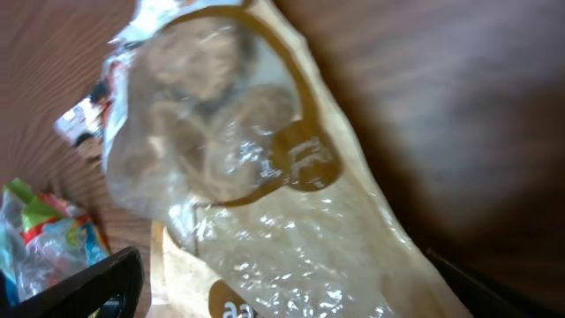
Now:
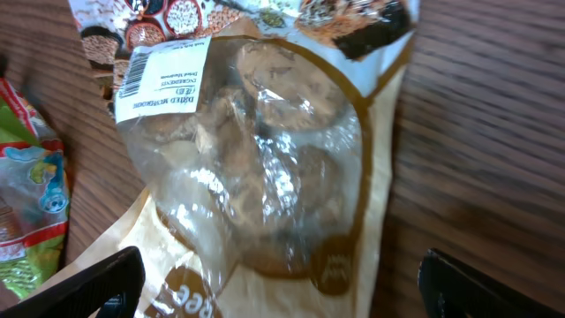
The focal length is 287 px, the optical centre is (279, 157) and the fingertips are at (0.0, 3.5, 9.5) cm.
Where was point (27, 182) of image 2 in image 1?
[68, 248]
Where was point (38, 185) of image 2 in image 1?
[79, 249]
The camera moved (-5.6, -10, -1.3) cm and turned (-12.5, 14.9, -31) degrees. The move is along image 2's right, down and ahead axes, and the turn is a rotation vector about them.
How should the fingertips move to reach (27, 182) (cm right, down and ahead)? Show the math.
Match in image 1: (68, 248)
Lens distortion: small
With the camera's turn undone = (68, 248) rotated by (12.5, -14.9, 31) degrees = (-81, 23)
Shift in y = 23 - 182 = -159 px
Pixels from centre = 23 - 157 = -134 px
Depth = (focal length × move down - pixels from centre × move ahead) / shift = (287 × (-10) - (-134) × (-1.3)) / (-159) = (-2870 - 174.2) / (-159) = -3044.2 / (-159) = 19.1 cm
Right of the camera ≈ -17.0 cm
Down from the camera ≈ 1.7 cm
Offset = (right, down, depth) - fingertips = (-17.0, 1.7, 19.1) - (0.0, 3.5, 9.5) = (-17.0, -1.8, 9.6) cm
Is that point where the fingertips would close? no
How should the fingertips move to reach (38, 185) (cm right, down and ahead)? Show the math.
Match in image 1: (79, 249)
Lens distortion: small
With the camera's turn undone = (79, 249) rotated by (12.5, -14.9, 31) degrees = (-64, 33)
Shift in y = 33 - 185 = -152 px
Pixels from centre = 33 - 157 = -124 px
Depth = (focal length × move down - pixels from centre × move ahead) / shift = (287 × (-10) - (-124) × (-1.3)) / (-152) = (-2870 - 161.2) / (-152) = -3031.2 / (-152) = 19.9 cm
Right of the camera ≈ -17.0 cm
Down from the camera ≈ 2.0 cm
Offset = (right, down, depth) - fingertips = (-17.0, 2.0, 19.9) - (0.0, 3.5, 9.5) = (-17.0, -1.5, 10.4) cm
Is that point where the fingertips would close? no
